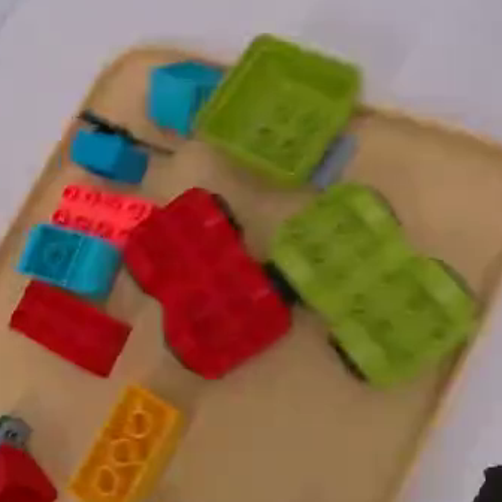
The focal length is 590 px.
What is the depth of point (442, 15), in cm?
32.0
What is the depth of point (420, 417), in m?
0.267
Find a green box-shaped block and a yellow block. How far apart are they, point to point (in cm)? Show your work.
Green box-shaped block: pixel (278, 108), depth ~ 30.4 cm
Yellow block: pixel (127, 453), depth ~ 29.6 cm
Gap in the image plane ~ 19.4 cm
Depth gap = 30.4 - 29.6 = 0.8 cm
Total distance = sqrt(gap in the image plane**2 + depth gap**2) = sqrt(19.4**2 + 0.8**2) = 19.4 cm
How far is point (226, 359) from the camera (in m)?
0.288
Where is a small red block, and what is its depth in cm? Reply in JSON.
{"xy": [8, 490], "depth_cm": 29.8}
